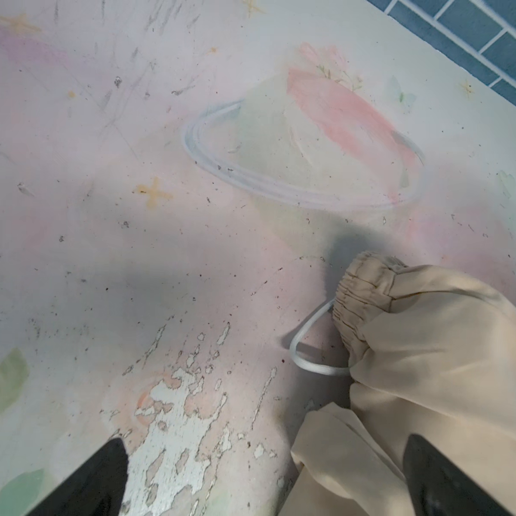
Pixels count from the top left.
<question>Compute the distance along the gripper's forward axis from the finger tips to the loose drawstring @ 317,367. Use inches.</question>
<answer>4.4</answer>
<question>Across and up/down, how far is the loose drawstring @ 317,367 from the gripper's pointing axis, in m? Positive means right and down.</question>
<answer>0.044, 0.071</answer>
